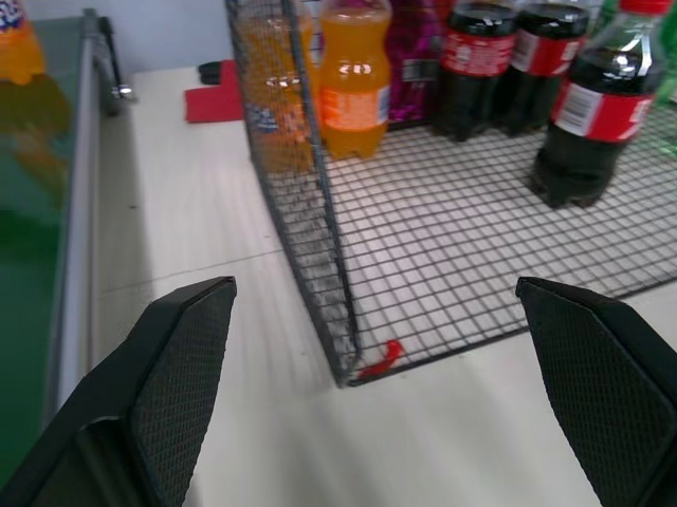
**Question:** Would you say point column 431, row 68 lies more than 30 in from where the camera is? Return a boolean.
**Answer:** false

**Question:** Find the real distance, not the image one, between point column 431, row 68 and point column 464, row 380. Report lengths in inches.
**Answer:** About 12 in.

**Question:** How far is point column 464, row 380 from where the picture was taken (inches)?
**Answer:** I'd say 9 in.

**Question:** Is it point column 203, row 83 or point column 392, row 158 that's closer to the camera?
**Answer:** Point column 392, row 158 is closer to the camera.

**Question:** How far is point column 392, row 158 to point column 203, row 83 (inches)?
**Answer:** I'd say 11 in.

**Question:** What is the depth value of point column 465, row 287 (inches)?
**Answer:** 11 in, roughly.

